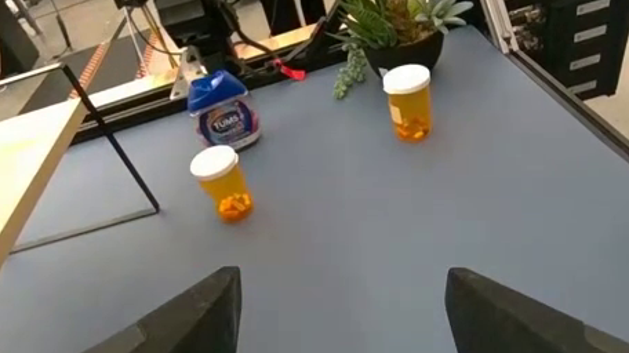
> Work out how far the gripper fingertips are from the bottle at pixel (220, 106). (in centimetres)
43.1 centimetres
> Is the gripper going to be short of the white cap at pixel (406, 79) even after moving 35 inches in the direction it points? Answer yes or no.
No
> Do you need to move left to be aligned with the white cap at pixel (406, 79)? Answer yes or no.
No
